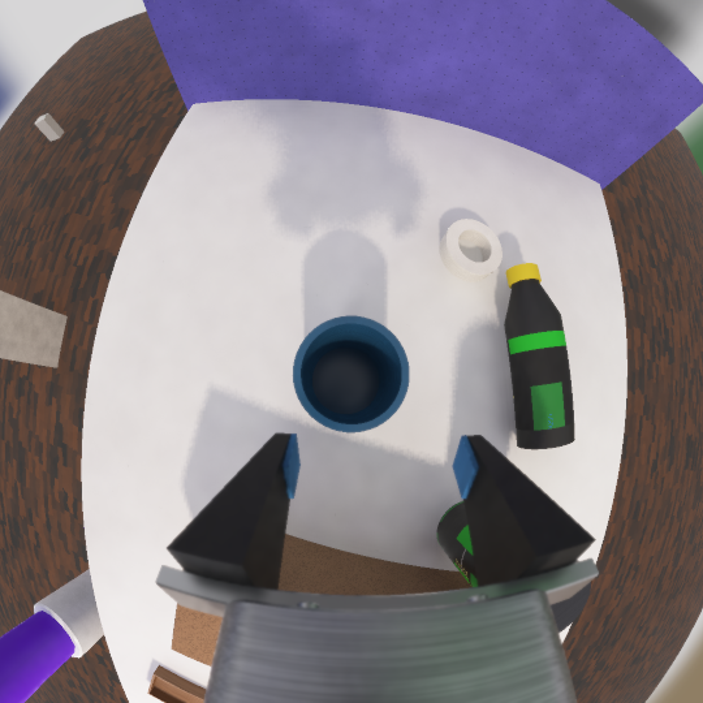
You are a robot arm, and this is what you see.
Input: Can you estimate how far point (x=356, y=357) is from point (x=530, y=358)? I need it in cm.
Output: 13.4 cm.
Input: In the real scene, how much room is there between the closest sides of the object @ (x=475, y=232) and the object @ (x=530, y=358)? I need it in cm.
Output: 0.8 cm.
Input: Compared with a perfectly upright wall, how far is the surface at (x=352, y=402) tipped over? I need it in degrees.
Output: 90 deg.
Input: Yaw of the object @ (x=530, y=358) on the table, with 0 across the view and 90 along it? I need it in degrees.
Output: 85 deg.
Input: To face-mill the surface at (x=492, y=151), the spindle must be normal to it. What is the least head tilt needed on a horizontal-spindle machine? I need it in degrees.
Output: 90 deg.
